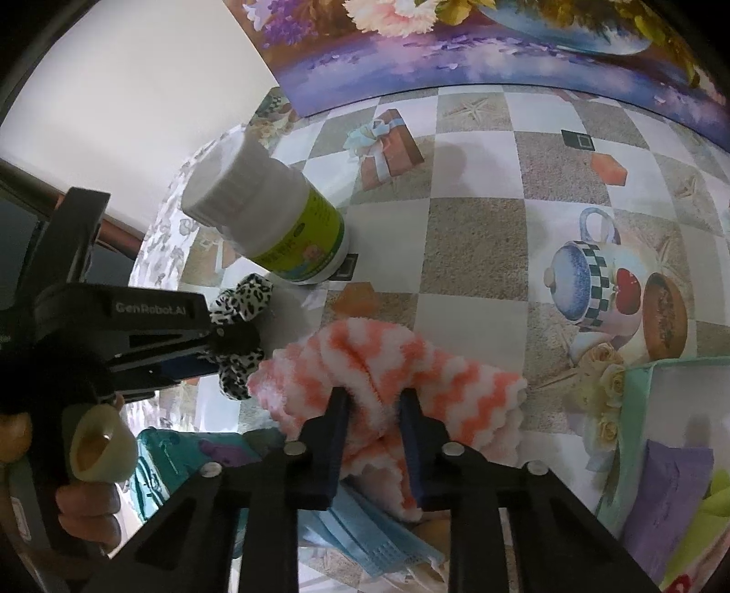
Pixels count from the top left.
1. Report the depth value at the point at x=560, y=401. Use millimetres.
Approximately 113 mm.
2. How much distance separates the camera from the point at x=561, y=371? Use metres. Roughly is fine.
Approximately 0.12 m.
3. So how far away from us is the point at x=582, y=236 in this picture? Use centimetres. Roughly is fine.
Approximately 12 cm.
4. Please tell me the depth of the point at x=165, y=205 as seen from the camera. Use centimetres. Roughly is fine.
Approximately 40 cm.
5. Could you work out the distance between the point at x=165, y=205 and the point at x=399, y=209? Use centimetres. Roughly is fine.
Approximately 49 cm.
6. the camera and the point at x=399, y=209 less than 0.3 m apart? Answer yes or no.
Yes.
